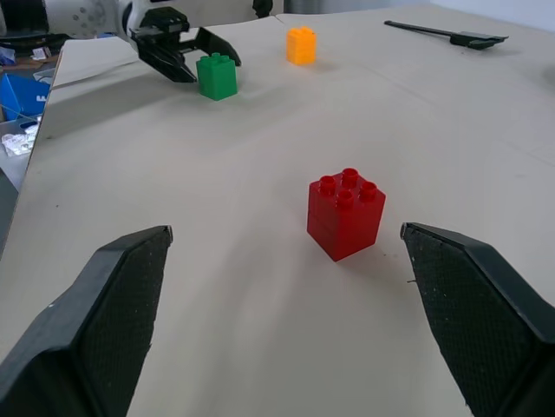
Could you tell me the width of the yellow-orange cube at 301,39 in metres?
=> 0.041
Looking at the picture, what's the actual width of the green cube at 217,69 in metres?
=> 0.040
The yellow-orange cube at 301,39 and the green cube at 217,69: which of them is farther from the lens?
=> yellow-orange cube
